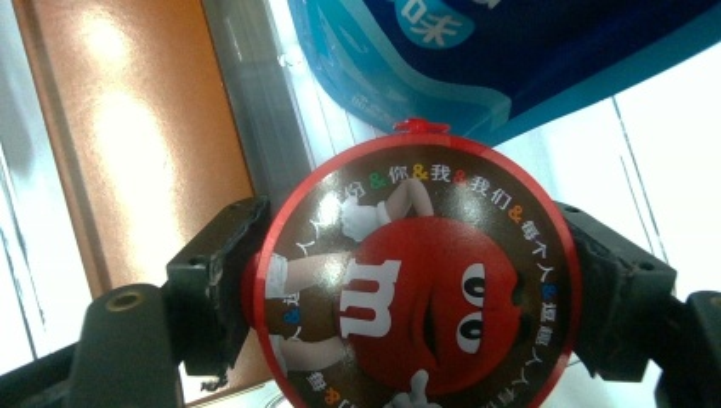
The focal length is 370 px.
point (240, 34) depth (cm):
16.6
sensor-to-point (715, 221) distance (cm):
19.6
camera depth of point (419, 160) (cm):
7.0
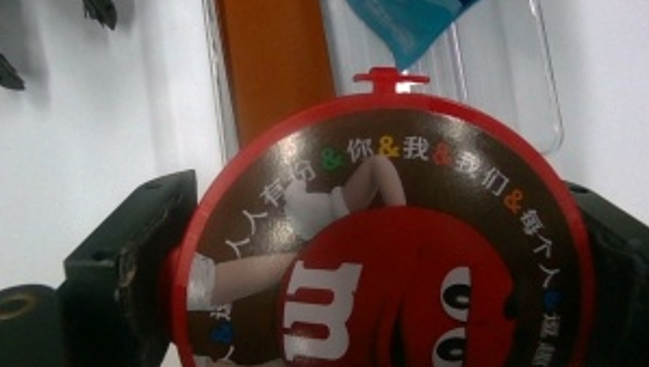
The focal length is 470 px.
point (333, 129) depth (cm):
7.0
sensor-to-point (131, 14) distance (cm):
26.1
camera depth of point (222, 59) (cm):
20.9
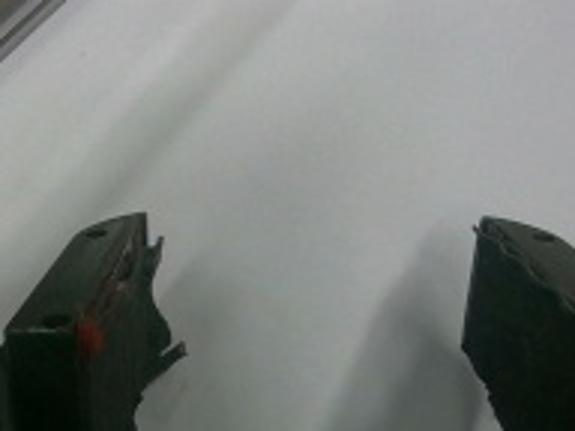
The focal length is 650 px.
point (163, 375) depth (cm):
10.6
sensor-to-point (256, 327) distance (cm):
11.2
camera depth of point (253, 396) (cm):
10.6
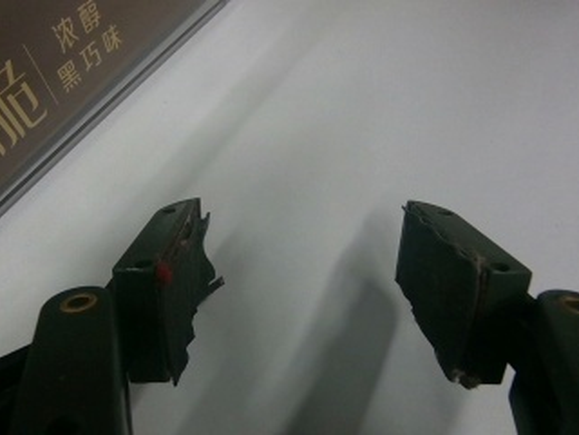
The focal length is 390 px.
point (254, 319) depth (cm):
10.8
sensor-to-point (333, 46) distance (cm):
15.7
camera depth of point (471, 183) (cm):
13.6
